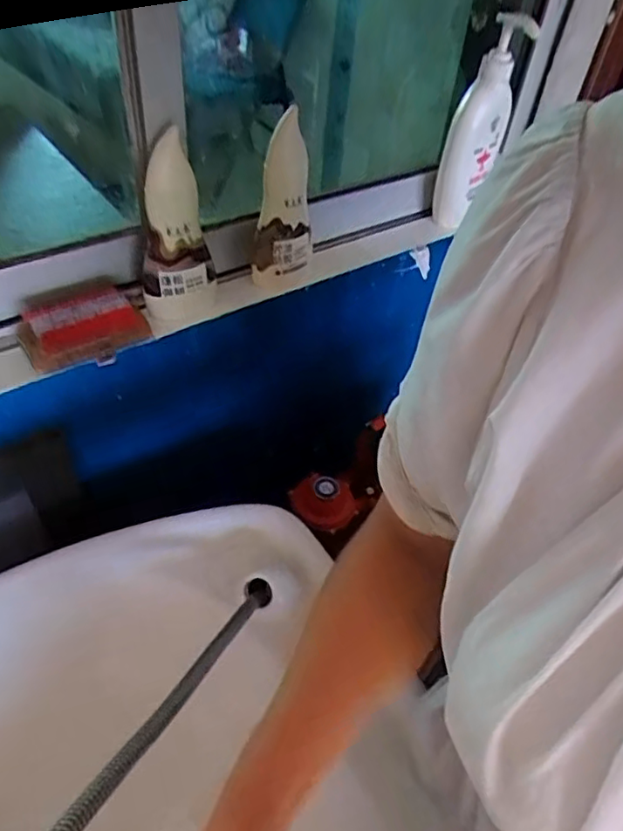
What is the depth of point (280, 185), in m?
0.600
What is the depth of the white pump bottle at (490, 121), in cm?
72.5
